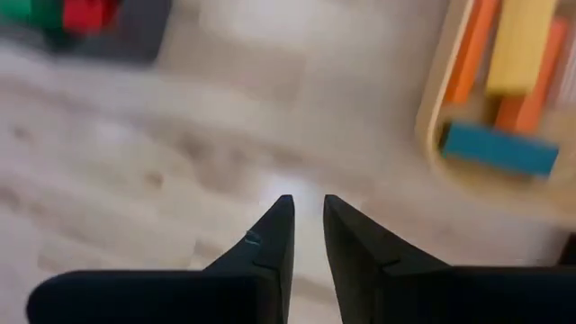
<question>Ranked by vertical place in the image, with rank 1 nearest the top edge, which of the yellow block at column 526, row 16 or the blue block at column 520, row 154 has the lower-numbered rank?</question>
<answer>The yellow block.</answer>
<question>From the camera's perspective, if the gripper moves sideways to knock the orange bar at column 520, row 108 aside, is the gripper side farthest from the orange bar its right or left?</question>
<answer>Left.</answer>
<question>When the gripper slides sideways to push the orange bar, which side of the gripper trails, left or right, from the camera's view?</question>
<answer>Left.</answer>
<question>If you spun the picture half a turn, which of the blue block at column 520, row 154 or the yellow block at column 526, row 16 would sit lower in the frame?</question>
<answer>The yellow block.</answer>
